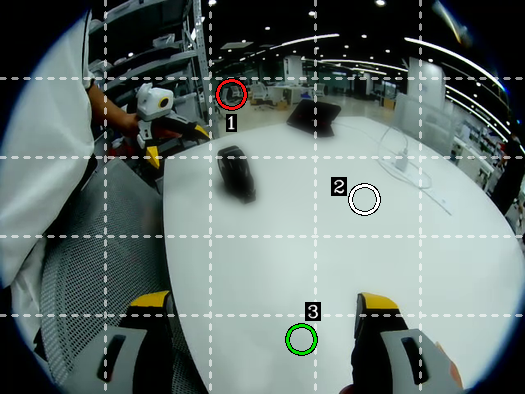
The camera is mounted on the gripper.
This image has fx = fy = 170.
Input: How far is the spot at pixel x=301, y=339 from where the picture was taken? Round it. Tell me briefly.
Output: Estimated at 15 centimetres.
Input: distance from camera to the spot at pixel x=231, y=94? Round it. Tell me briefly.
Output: 441 centimetres or so.
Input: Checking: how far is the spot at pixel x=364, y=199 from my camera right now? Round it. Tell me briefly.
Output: 30 centimetres, roughly.
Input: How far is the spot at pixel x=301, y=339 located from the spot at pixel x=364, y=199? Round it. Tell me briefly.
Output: Approximately 27 centimetres.
